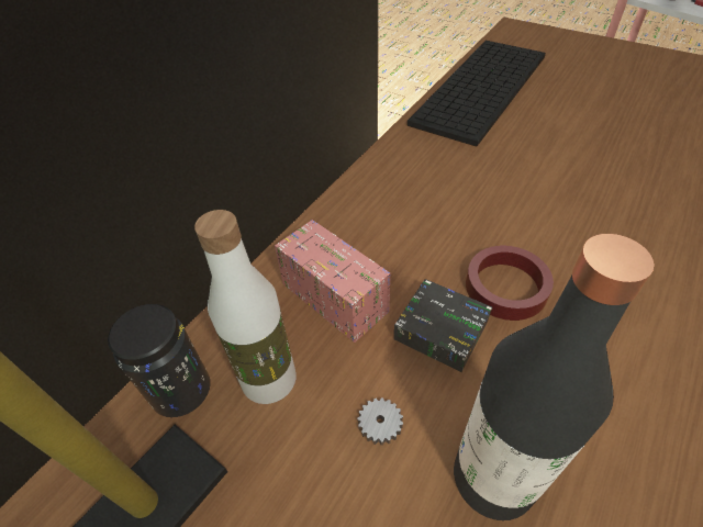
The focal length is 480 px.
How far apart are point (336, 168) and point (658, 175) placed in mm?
904

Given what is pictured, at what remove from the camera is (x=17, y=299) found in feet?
2.45

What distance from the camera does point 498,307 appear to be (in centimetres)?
54.7

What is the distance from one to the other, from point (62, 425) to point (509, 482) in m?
0.30

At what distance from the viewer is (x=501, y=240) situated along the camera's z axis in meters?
0.64

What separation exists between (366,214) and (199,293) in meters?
0.60

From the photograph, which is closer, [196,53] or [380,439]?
[380,439]

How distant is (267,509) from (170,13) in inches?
29.79

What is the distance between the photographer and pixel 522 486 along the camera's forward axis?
349mm

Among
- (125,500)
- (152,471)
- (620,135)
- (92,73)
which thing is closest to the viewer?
(125,500)

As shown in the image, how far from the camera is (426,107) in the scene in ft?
2.77

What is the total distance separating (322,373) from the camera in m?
0.52

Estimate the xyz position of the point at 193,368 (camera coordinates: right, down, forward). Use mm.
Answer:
(-153, 102, 463)

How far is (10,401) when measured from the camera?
0.26 meters

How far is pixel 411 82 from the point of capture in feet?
7.43

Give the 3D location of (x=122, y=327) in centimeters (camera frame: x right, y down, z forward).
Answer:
(-20.5, 5.7, 42.6)

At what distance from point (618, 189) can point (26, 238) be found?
891 millimetres

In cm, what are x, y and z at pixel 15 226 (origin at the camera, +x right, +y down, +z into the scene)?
(-49.5, -5.4, 70.3)

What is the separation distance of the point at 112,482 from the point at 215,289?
0.530 feet

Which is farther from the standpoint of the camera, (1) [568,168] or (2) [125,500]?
(1) [568,168]

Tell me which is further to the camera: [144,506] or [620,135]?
[620,135]

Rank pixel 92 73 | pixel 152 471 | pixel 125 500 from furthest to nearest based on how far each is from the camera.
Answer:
pixel 92 73
pixel 152 471
pixel 125 500

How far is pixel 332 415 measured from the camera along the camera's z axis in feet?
1.60
